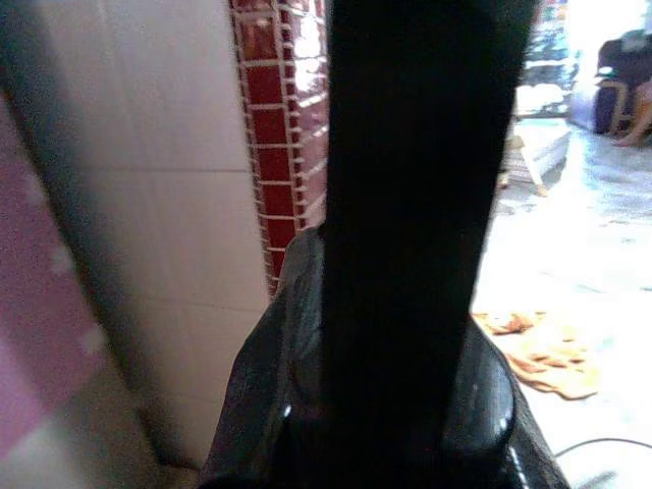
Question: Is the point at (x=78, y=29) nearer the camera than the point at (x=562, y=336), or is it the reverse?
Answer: the point at (x=78, y=29)

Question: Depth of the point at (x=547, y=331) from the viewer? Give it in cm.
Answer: about 121.4 centimeters

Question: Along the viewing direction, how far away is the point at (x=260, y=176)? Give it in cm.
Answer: about 55.5 centimeters

